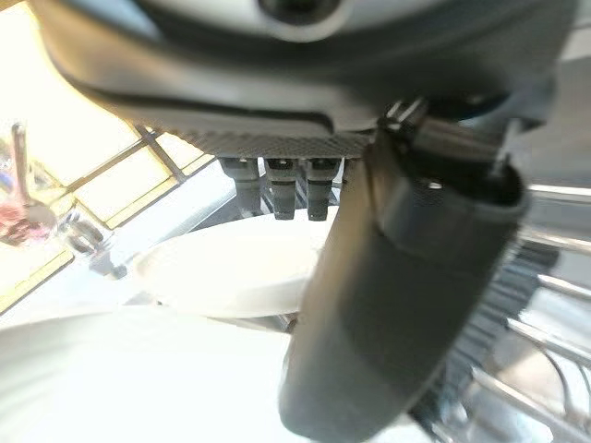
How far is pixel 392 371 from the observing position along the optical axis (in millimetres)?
67

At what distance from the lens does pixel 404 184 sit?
4.6 cm

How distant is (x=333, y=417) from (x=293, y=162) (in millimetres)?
99

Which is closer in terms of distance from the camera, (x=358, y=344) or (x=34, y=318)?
(x=358, y=344)

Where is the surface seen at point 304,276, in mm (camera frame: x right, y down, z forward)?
(-1, 17, 113)

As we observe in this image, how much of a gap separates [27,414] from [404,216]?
0.162 metres

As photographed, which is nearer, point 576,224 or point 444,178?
point 444,178

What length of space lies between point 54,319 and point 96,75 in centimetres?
11.3

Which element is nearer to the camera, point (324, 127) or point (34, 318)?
point (324, 127)

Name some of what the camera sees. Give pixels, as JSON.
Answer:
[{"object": "white plates", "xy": [223, 273]}]

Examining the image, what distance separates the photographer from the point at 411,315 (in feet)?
0.185

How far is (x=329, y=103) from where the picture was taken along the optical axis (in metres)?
0.051

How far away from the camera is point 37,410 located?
0.367 ft

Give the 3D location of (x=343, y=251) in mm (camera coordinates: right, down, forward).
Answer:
(8, 4, 61)

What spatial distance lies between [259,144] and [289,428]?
0.312 feet

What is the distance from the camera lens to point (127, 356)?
12.4cm

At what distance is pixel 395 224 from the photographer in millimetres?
49

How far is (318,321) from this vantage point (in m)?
0.070
